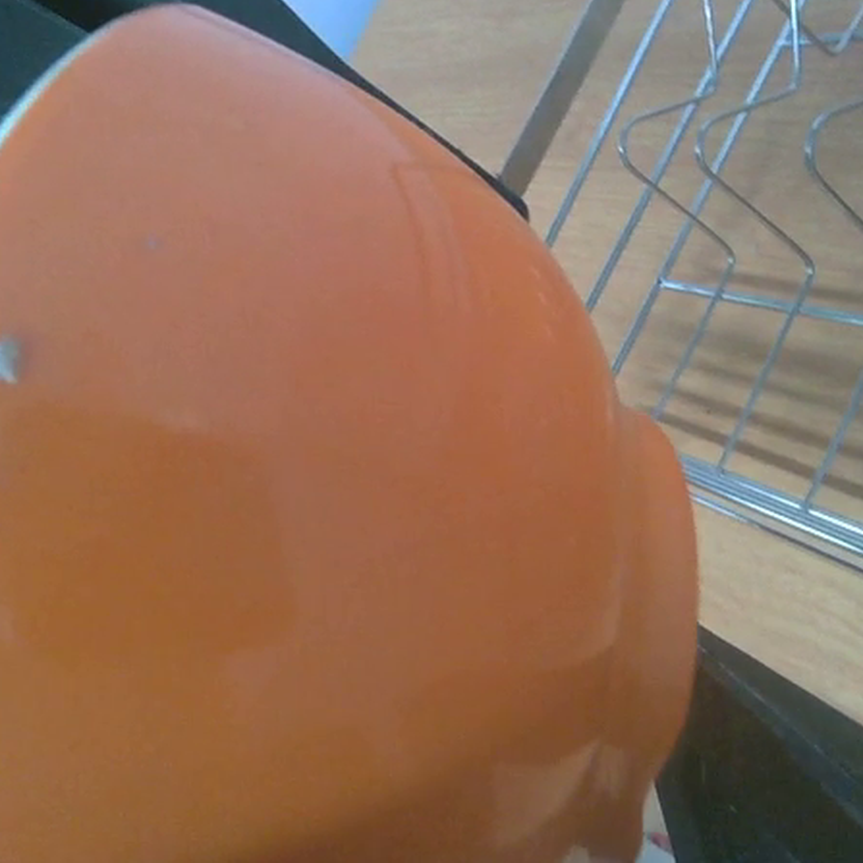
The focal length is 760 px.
The dish rack located at (792, 331): how far in front of the fingers, along the direction the hand points?
(A) 195 millimeters
(B) 366 millimeters
A
how far sideways is the dish rack located at (792, 331) from the tool tip
(A) 163 millimeters to the left
(B) 163 millimeters to the right
B
